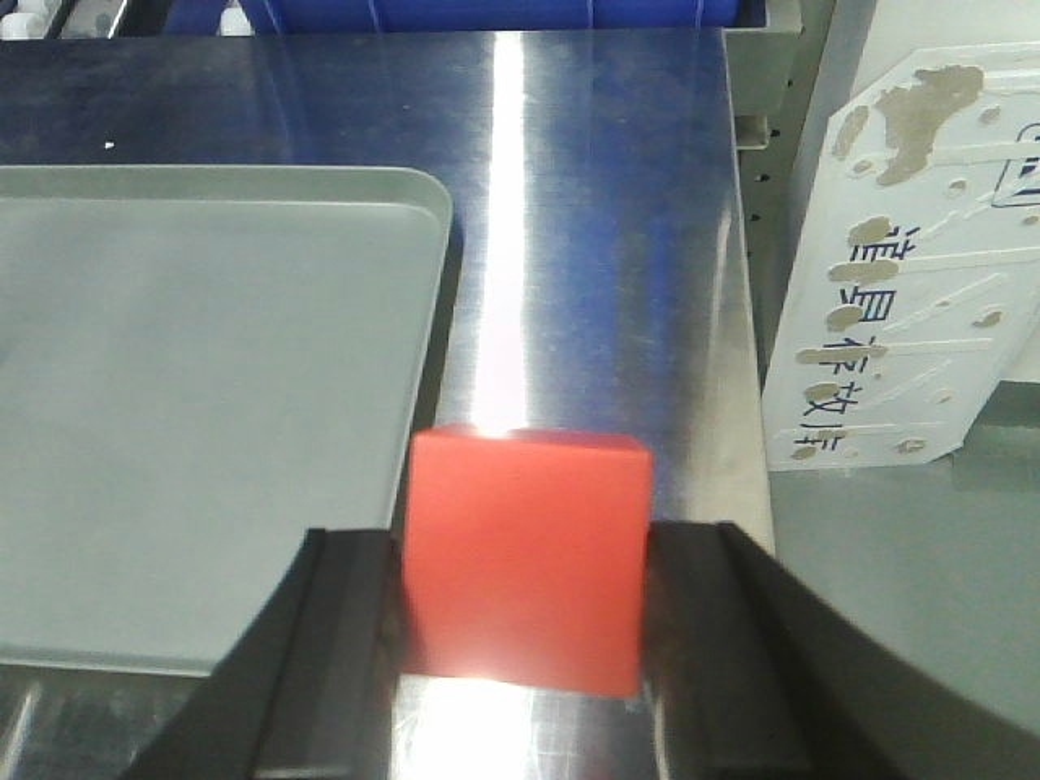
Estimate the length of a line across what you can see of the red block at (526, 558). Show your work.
Real size: about 3.1 cm
Opposite edges: (403, 551), (643, 566)
Apparent size = sqrt((643 - 403)^2 + (566 - 551)^2) = 240 px
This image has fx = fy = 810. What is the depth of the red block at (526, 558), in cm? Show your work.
Depth = focal length * real size / apparent size = 810 * 3.1 / 240 = 10.5 cm
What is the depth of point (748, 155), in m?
0.695
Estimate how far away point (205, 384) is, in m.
0.347
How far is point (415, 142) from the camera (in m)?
0.444
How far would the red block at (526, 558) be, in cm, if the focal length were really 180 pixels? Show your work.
Depth = focal length * real size / apparent size = 180 * 3.1 / 240 = 2.3 cm
